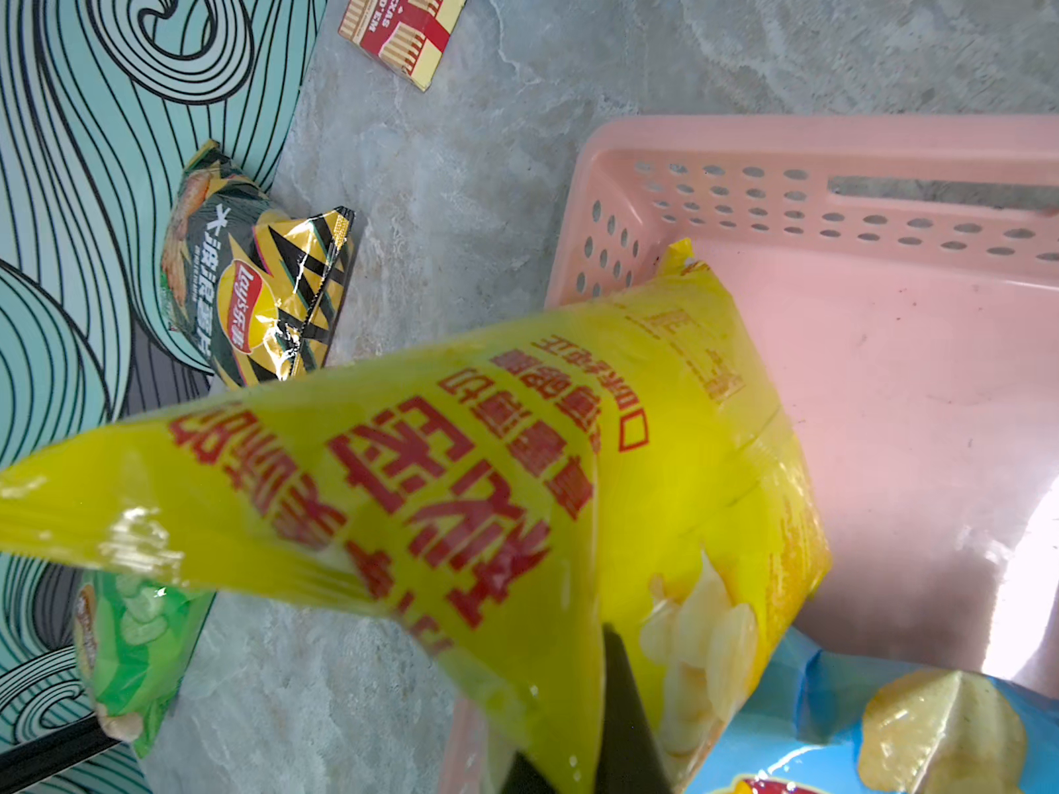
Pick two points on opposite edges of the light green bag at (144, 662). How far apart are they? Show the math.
Actual span: about 10.4 cm
Opposite edges: (74, 636), (182, 677)
Span in the image = sqrt((182 - 74)^2 + (677 - 636)^2) = 116 px
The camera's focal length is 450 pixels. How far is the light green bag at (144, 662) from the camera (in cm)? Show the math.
Depth = focal length * actual span / span in the image = 450 * 10.4 / 116 = 40.3 cm
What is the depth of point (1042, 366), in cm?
17.7
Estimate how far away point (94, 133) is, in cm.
34.3
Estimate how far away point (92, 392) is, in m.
0.413
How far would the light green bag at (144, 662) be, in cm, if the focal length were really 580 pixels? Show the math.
Depth = focal length * actual span / span in the image = 580 * 10.4 / 116 = 52.0 cm
